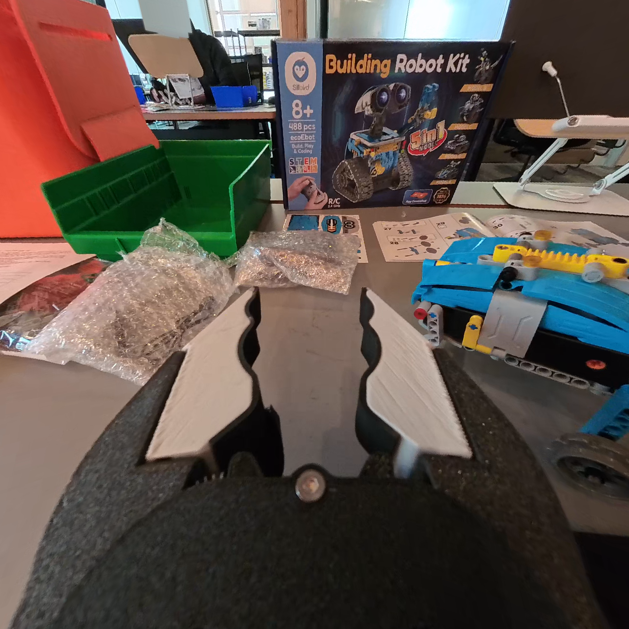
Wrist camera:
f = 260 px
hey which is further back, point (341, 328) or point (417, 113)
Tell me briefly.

Point (417, 113) sits farther back.

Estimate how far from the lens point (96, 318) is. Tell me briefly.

Somewhere near 22.2cm.

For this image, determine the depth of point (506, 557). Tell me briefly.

Around 4.3cm.

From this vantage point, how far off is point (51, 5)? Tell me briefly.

Close to 29.8cm.

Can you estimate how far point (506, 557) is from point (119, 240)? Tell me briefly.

The distance is about 39.2cm.

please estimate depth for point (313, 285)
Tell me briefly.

Close to 28.4cm.

